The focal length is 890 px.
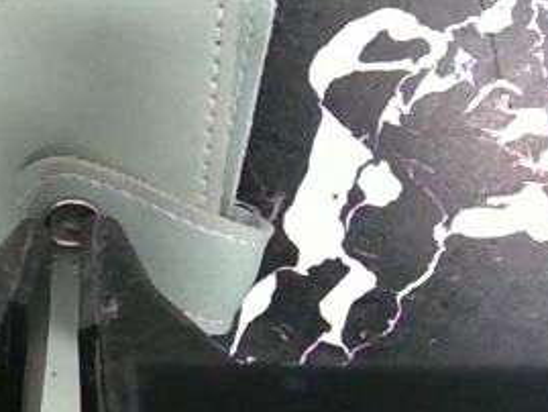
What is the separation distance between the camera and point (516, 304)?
0.560 feet

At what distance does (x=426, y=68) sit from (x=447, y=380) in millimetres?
120

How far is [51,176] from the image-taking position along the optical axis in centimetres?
14.6

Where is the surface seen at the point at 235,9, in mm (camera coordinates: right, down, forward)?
(-6, -30, 136)

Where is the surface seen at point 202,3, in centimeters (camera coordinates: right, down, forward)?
(-1.1, -3.1, 13.4)

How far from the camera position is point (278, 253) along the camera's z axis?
169mm

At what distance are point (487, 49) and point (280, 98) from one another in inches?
1.34

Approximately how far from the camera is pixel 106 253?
122 millimetres

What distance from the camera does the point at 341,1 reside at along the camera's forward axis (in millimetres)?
146

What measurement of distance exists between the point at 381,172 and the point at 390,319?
0.100 ft

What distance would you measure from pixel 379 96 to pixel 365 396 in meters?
0.122

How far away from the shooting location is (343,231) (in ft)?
0.545

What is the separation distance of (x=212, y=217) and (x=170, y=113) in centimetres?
2.0

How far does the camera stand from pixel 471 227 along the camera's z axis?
6.45 inches

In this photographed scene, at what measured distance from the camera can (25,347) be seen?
0.375 ft

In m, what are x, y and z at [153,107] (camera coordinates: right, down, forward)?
(-0.020, -0.016, 0.142)

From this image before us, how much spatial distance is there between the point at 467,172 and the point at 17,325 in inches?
3.34

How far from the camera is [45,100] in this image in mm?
141
